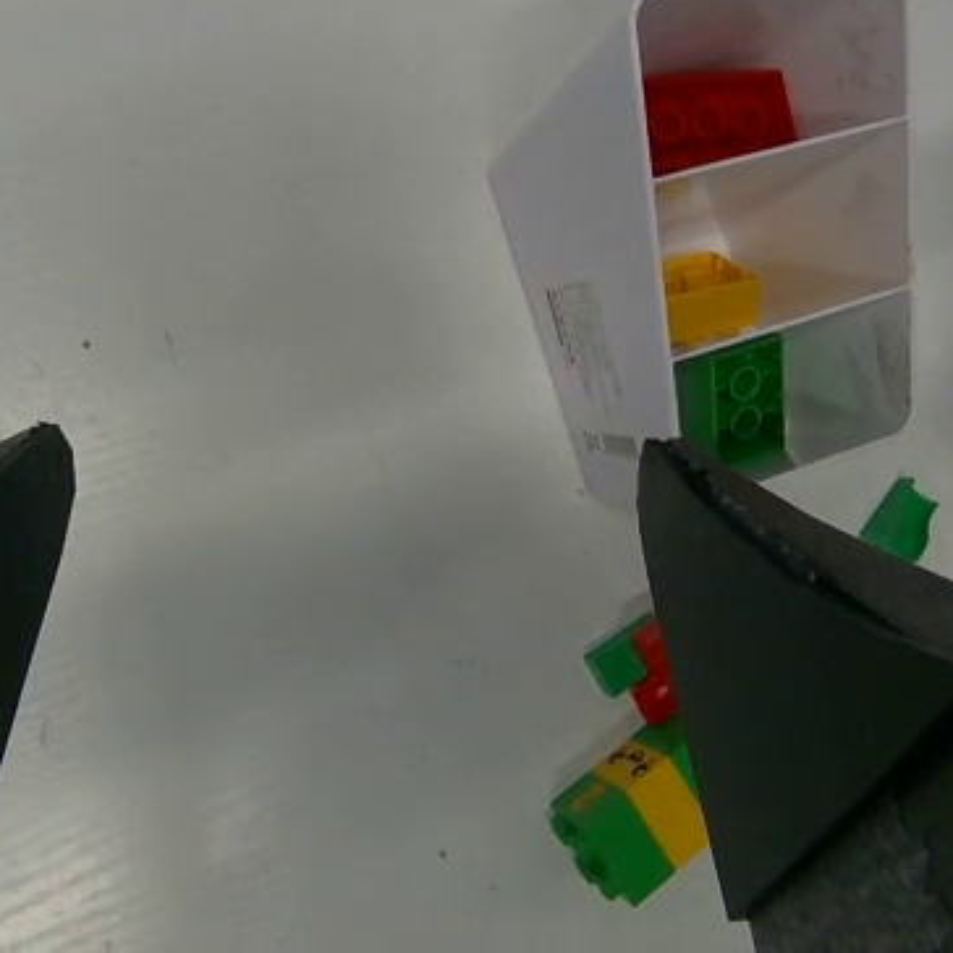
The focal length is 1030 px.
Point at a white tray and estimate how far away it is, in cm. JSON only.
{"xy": [577, 270], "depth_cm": 34.9}
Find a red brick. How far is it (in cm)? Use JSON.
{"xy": [716, 113], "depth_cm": 35.1}
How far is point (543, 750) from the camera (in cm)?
36.9
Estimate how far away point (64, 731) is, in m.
0.34
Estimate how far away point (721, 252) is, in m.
0.42
